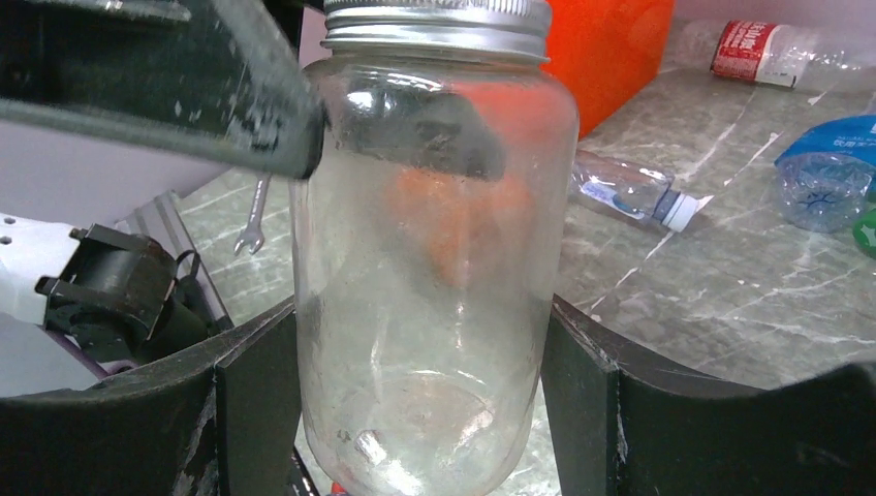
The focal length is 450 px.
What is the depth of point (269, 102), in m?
0.075
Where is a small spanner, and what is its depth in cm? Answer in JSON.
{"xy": [250, 237], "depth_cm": 53.7}
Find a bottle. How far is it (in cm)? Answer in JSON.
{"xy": [430, 200], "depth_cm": 8.9}
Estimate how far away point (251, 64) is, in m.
0.075
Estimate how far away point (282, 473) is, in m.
0.116
